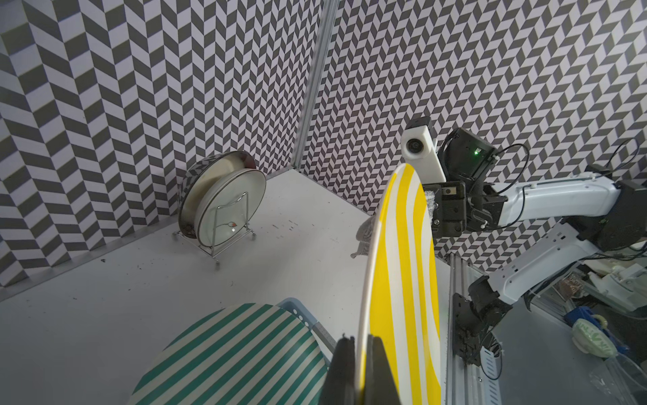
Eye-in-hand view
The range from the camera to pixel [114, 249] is 45.4 cm.
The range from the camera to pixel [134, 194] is 45.8 cm.
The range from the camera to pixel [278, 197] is 74.9 cm.
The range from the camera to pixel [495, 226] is 35.9 cm.
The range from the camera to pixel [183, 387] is 27.8 cm.
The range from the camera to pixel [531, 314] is 74.1 cm.
